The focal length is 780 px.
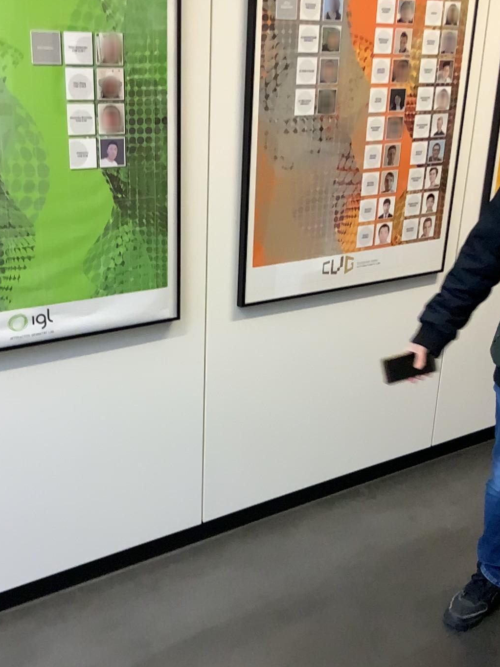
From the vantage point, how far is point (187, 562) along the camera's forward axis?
8.48 feet

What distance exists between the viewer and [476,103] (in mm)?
2797

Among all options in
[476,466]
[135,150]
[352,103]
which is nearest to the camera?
[135,150]

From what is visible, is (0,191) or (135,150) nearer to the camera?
(0,191)

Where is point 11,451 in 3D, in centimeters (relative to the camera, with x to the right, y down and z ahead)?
(-67, 33, 218)

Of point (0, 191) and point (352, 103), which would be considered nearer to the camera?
point (0, 191)

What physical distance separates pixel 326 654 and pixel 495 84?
2.01m

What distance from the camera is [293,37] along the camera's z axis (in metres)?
2.28

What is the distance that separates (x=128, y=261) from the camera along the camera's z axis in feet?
7.18

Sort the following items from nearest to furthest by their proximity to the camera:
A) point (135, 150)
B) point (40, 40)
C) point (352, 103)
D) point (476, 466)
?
1. point (40, 40)
2. point (135, 150)
3. point (352, 103)
4. point (476, 466)

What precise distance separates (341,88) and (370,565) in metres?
1.55

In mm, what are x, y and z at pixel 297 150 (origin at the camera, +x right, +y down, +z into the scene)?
(144, -561, 2409)

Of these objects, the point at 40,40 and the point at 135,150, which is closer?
the point at 40,40

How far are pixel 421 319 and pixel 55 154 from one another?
1087 mm

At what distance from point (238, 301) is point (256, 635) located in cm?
100

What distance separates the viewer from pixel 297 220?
98.2 inches

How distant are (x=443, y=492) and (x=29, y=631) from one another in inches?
65.6

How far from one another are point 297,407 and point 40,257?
1136 mm

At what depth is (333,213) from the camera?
8.43 feet

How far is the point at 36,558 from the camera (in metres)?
2.33

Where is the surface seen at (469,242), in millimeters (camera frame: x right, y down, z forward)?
(587, -243, 2120)

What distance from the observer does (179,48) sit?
2.10 metres

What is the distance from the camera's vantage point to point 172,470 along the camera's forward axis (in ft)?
8.32
